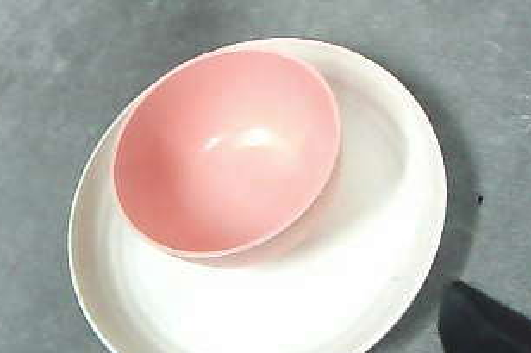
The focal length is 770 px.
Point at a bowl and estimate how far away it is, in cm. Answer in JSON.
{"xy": [226, 150], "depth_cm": 44.7}
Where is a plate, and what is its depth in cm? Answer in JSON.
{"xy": [312, 314], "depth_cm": 37.2}
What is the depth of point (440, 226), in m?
0.35
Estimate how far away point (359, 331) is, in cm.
34.9
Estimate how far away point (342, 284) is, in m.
0.37
